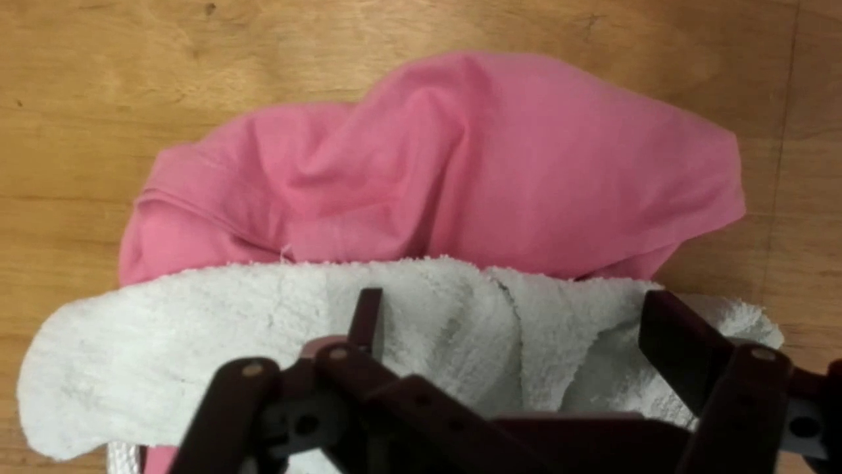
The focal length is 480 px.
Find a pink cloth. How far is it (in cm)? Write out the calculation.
Position in the image: (498, 162)
Opposite edges: (152, 170), (739, 163)
Size in the image = √((739 - 152)² + (170 - 163)²) = 587 px
Real size ≈ 20.6 cm
Depth = focal length · real size / size in the image = 480 · 20.6 / 587 = 16.8 cm
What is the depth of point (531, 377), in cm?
15.1
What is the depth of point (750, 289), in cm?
20.4
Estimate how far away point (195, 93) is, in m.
0.218
